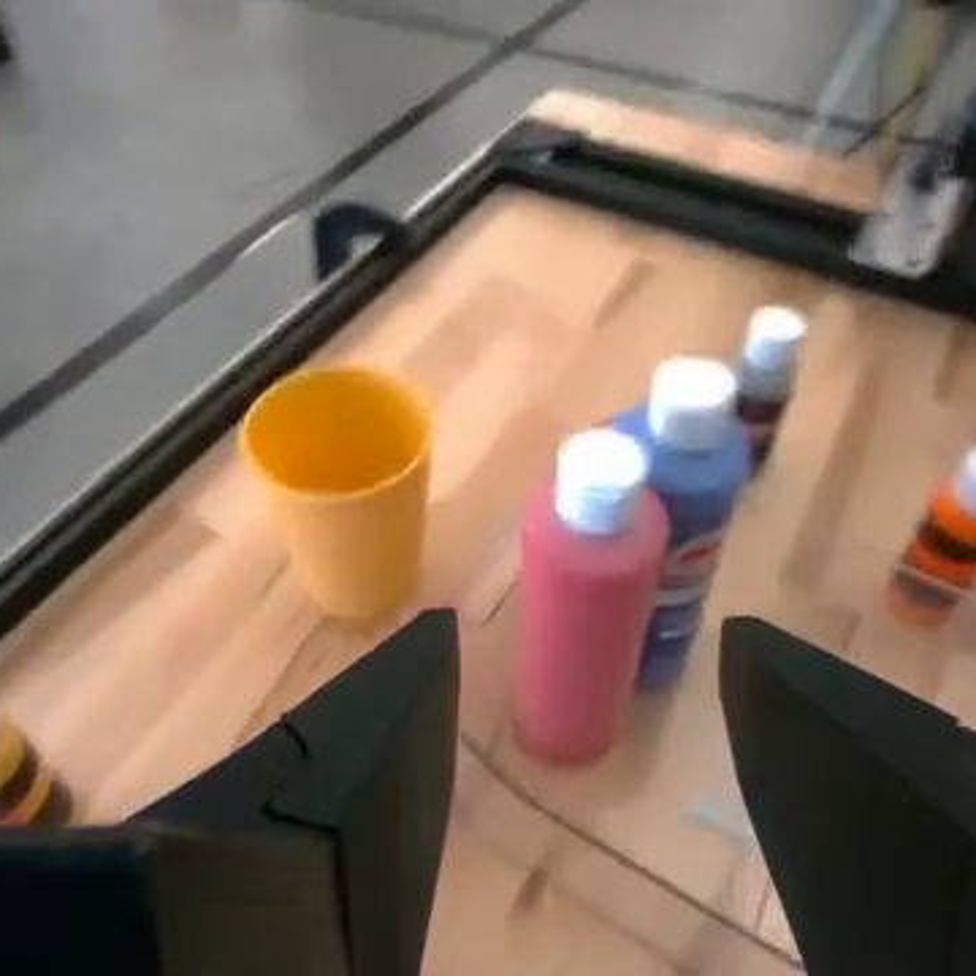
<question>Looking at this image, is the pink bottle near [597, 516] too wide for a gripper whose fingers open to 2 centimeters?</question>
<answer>yes</answer>
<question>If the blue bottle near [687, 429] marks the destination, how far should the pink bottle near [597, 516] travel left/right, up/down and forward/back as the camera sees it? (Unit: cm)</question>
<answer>right by 3.2 centimeters, up by 2.9 centimeters, forward by 2.0 centimeters</answer>
